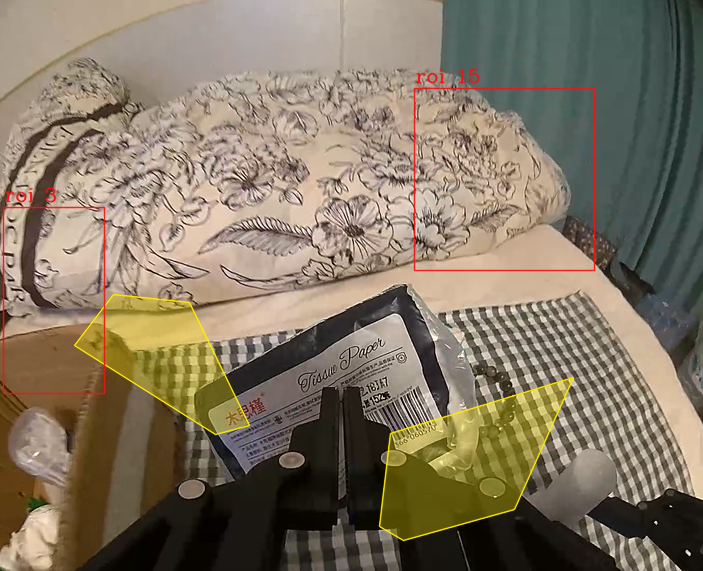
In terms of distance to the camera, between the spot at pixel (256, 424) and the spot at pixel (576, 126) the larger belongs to the spot at pixel (576, 126).
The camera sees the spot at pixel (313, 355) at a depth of 13 centimeters.
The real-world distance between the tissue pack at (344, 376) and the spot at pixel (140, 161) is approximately 41 centimeters.
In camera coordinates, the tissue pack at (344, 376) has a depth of 13 centimeters.
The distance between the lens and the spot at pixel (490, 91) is 99 centimeters.
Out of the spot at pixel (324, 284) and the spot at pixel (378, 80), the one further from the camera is the spot at pixel (378, 80).
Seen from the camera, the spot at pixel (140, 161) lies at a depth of 34 centimeters.
